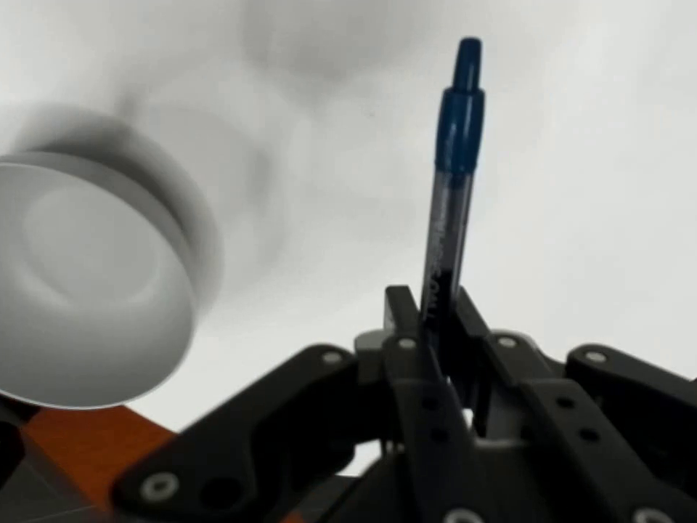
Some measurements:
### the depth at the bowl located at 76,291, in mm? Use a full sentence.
The depth of the bowl located at 76,291 is 371 mm.

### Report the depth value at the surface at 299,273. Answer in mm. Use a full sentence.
The depth of the surface at 299,273 is 375 mm.

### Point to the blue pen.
459,130

